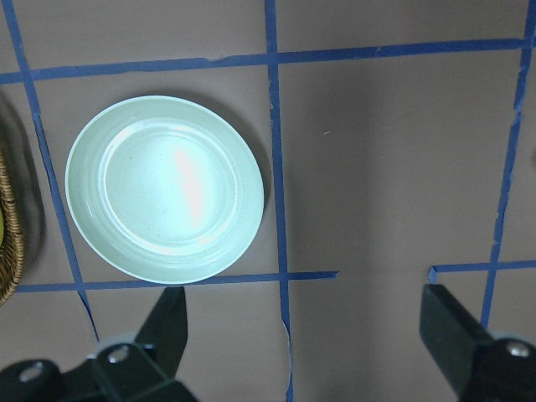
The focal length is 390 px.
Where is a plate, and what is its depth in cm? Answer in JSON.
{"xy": [164, 190], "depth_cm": 40.8}
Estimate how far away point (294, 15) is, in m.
0.36
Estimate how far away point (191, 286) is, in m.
0.46
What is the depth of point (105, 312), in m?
0.47
